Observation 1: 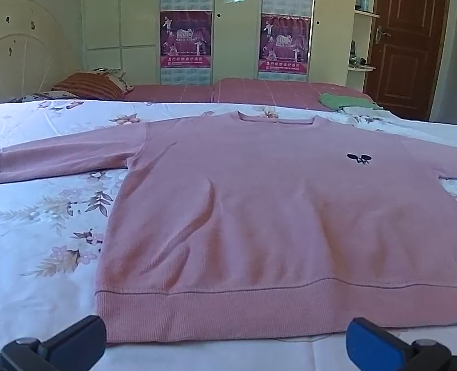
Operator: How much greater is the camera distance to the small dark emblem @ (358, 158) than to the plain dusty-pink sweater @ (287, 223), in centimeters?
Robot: 18.6
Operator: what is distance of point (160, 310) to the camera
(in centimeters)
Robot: 29.2
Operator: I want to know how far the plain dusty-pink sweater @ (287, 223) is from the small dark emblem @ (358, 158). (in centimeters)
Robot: 25.8
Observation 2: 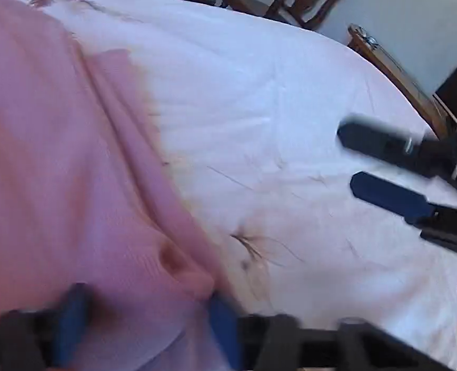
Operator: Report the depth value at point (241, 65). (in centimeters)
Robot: 38.5
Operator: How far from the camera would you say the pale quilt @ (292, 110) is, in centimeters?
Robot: 38.1
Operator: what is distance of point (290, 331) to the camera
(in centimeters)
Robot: 9.2
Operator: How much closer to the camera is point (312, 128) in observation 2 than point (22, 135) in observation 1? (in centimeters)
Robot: 26.9
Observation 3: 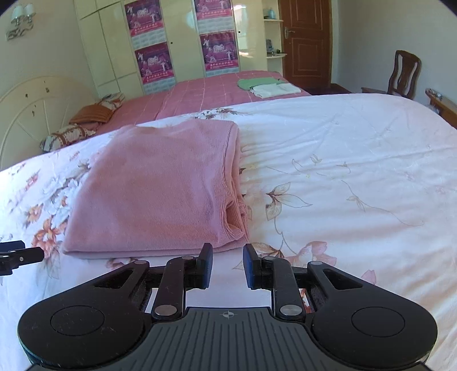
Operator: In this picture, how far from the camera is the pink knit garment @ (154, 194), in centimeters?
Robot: 25.0
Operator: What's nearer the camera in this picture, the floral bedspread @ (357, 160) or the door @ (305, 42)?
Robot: floral bedspread
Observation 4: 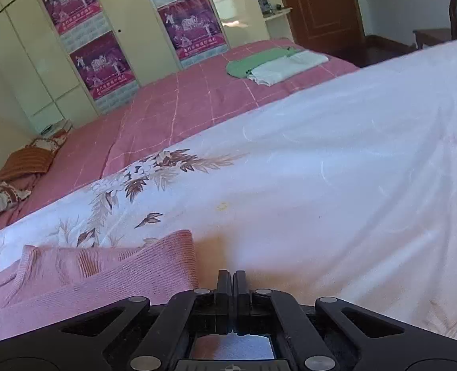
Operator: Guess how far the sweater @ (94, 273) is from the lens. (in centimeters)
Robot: 20.2
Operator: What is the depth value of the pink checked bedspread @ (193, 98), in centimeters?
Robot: 116.5
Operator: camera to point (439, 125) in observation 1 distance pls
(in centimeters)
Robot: 82.9
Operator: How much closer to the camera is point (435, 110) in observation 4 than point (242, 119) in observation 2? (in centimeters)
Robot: 10.9
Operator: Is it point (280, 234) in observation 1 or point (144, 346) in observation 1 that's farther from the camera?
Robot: point (280, 234) in observation 1
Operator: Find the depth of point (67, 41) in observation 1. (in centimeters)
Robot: 211.0
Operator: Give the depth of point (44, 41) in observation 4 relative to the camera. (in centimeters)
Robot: 172.8
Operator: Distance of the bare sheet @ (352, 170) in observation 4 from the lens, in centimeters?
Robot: 19.3
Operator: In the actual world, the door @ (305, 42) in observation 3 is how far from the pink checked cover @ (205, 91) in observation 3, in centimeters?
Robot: 204.4
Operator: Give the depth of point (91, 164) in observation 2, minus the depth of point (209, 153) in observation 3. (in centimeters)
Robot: -14.4
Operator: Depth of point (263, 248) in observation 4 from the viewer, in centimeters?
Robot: 17.3
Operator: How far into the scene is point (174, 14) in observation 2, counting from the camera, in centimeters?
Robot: 39.1
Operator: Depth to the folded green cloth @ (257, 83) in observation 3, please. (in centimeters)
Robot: 134.3
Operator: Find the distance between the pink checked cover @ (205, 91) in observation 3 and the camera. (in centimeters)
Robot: 136.0
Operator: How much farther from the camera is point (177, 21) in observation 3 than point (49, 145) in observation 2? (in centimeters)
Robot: 147.0
